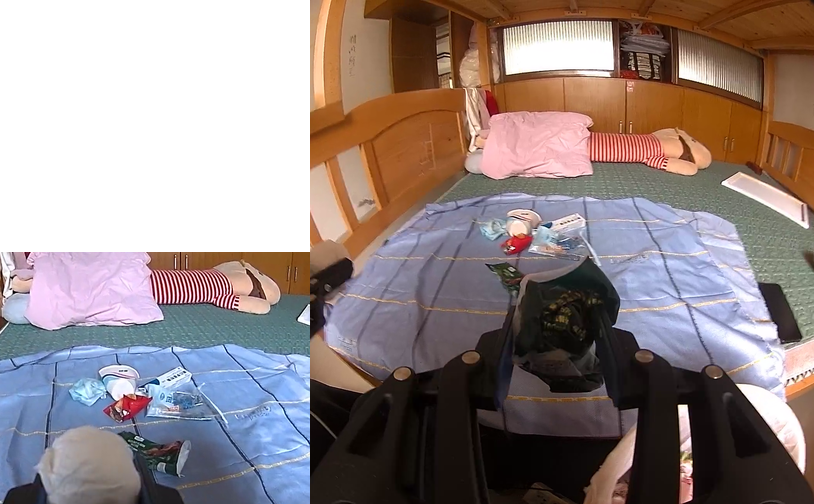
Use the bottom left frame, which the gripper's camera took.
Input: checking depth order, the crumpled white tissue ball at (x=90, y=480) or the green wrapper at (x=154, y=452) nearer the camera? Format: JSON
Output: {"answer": "crumpled white tissue ball"}
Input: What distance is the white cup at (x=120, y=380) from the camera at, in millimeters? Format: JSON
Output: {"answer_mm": 585}
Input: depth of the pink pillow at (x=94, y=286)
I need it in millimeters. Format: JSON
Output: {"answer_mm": 1012}
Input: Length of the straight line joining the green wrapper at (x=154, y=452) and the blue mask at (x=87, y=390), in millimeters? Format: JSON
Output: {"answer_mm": 217}
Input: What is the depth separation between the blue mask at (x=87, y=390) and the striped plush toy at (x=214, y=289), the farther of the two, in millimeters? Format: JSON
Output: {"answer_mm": 677}
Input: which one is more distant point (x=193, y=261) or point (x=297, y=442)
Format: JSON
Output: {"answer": "point (x=193, y=261)"}
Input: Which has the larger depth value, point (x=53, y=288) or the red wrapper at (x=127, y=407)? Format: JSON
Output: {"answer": "point (x=53, y=288)"}
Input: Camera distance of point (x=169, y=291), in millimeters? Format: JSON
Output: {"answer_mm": 1206}
